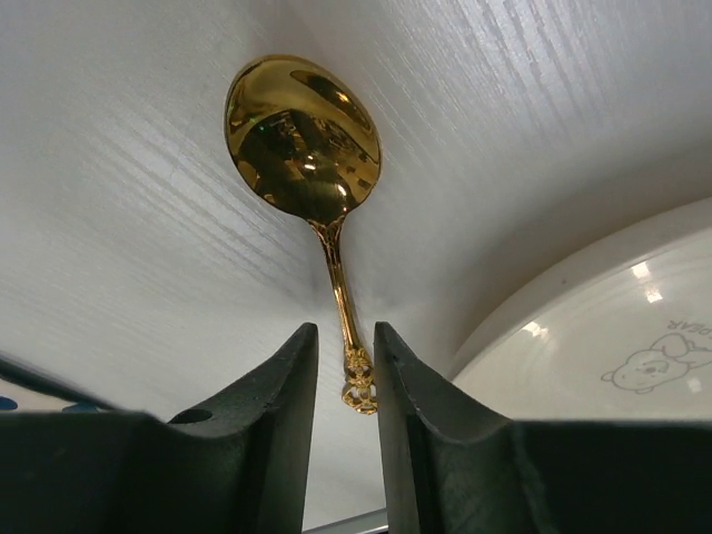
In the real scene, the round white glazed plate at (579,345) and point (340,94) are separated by 13.4cm, point to point.
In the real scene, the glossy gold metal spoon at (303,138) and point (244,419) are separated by 6.2cm, point to point.
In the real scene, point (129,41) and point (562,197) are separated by 11.7cm, point to point.
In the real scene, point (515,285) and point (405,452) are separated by 9.6cm, point to point.
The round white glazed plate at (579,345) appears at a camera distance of 16.9cm.
